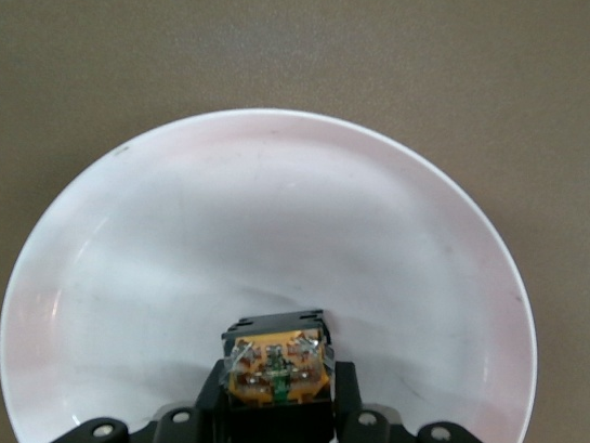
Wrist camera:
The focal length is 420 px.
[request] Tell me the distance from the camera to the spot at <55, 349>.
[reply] 6.0 inches
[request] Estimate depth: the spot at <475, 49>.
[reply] 5.5 inches
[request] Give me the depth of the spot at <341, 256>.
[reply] 5.8 inches
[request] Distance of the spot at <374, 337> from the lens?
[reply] 6.0 inches
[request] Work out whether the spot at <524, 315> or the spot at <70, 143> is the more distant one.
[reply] the spot at <70, 143>
